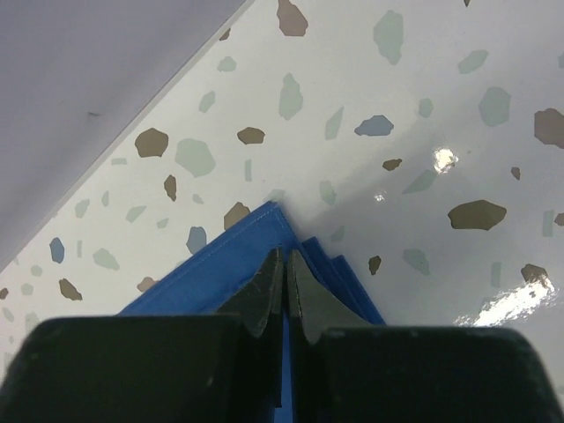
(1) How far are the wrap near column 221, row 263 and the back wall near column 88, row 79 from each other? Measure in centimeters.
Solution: 10.9
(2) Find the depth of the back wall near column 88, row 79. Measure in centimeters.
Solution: 16.4
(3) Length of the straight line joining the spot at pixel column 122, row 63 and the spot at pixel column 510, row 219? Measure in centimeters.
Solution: 18.8
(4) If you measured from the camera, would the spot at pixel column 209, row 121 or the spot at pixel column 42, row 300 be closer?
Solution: spot at pixel column 209, row 121
